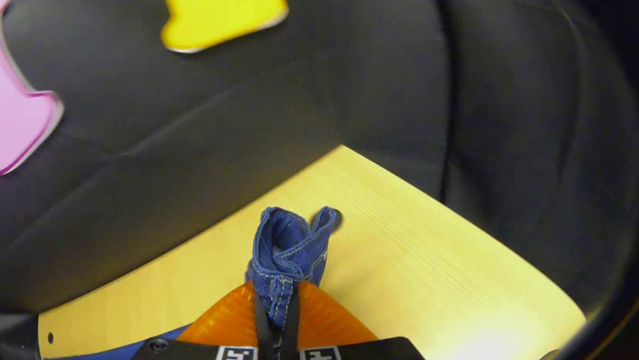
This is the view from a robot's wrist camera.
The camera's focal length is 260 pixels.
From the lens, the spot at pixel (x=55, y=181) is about 19.3 cm away.
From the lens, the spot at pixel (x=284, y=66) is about 31.7 cm away.
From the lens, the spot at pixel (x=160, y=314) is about 29.7 cm away.
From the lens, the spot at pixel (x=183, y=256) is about 39.7 cm away.
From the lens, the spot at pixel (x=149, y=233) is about 35.8 cm away.
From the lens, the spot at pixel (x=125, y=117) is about 22.5 cm away.
